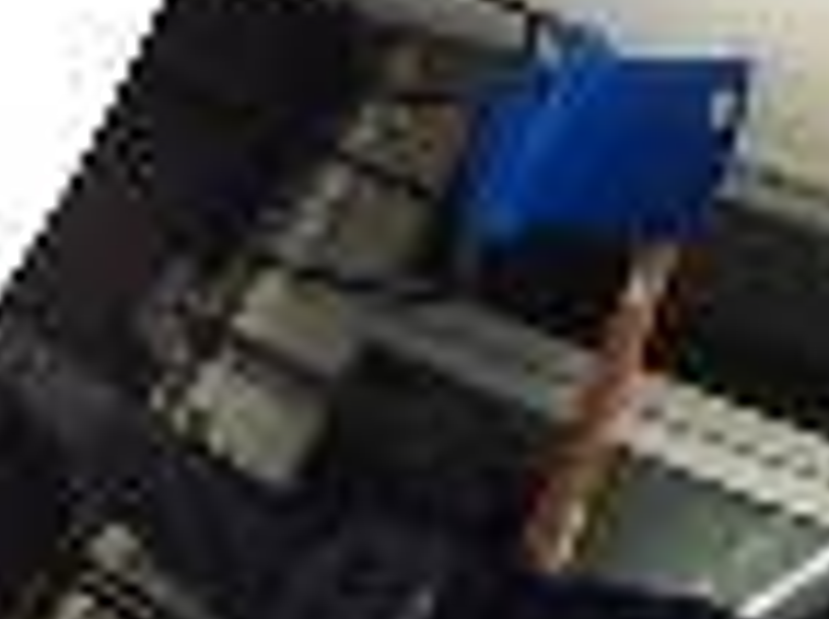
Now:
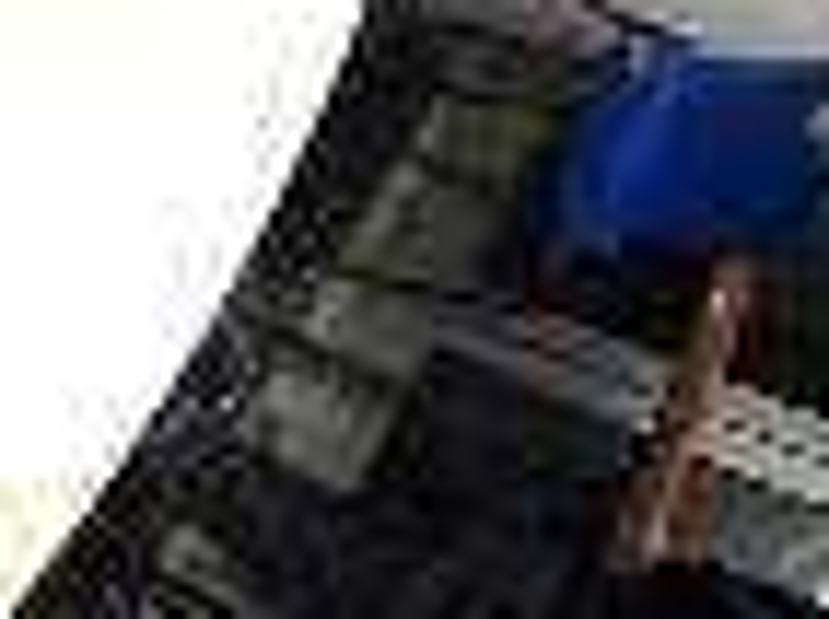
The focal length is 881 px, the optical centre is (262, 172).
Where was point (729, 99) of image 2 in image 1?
[633, 88]
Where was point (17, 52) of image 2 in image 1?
out of view
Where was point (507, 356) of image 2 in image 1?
[429, 347]
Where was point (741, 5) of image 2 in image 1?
[654, 4]
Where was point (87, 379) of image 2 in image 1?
out of view
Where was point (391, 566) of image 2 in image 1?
[292, 538]
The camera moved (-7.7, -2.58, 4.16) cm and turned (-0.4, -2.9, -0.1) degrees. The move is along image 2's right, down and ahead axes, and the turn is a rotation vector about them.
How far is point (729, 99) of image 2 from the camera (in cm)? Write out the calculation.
Same point in image 1: (633, 88)
Lens distortion: too large to triangulate
Depth ≈ 140.7 cm
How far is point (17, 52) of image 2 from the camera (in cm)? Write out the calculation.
Same point in image 1: out of view, so can't triangulate
Depth ≈ 24.9 cm
